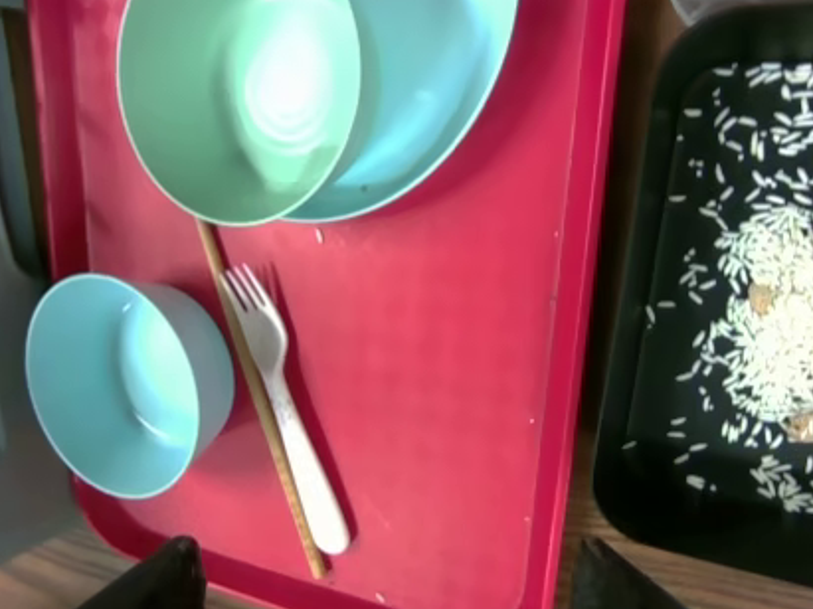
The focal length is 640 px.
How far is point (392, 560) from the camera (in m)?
0.335
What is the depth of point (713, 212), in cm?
24.2
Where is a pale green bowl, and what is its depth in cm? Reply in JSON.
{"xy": [240, 46], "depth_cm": 30.4}
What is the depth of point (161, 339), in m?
0.364
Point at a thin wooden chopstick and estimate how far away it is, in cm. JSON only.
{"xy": [305, 540], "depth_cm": 34.7}
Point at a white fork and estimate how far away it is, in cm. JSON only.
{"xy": [254, 303], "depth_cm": 32.9}
